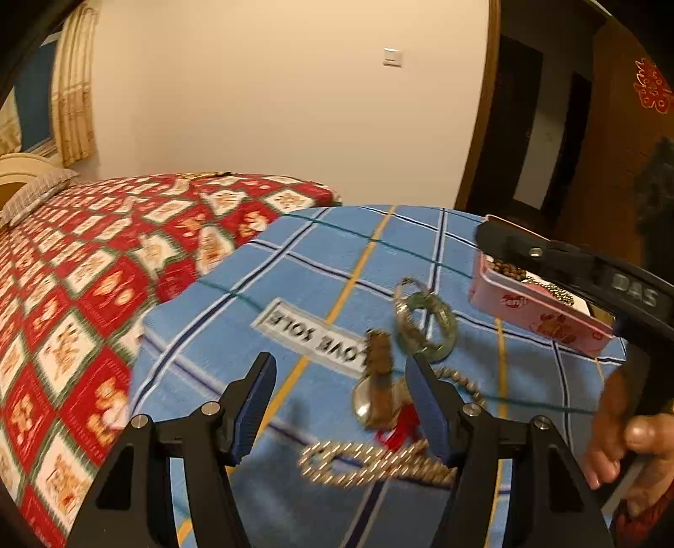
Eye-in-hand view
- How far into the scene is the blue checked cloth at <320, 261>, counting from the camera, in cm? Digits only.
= 26.6
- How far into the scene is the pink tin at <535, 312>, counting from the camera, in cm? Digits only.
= 20.7
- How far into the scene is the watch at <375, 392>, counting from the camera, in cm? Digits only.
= 15.8
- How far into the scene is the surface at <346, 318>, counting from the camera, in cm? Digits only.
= 21.8
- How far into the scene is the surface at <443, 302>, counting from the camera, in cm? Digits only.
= 24.4
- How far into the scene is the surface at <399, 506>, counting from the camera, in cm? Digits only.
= 10.8
